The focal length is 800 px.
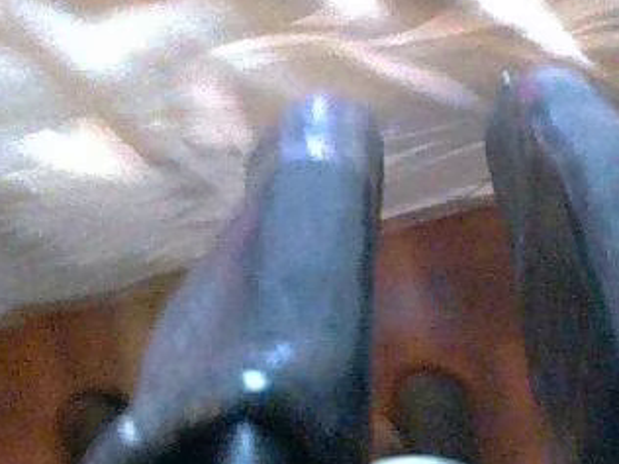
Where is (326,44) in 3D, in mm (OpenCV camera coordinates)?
(6, -71, 297)

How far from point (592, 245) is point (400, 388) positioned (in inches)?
25.06

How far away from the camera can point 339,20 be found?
29.2 centimetres

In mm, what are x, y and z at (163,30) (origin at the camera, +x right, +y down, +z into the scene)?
(-53, -75, 297)

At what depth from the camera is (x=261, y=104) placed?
0.311 metres

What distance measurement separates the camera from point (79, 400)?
2.423 feet

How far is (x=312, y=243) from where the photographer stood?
0.212 feet

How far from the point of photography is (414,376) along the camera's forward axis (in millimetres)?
678

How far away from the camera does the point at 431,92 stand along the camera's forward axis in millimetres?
312

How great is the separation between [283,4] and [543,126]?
0.754ft

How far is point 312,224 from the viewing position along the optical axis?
0.066 m

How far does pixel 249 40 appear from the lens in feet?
0.976

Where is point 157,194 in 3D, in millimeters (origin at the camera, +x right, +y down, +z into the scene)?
(-63, -16, 346)

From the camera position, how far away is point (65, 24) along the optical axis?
0.299 metres
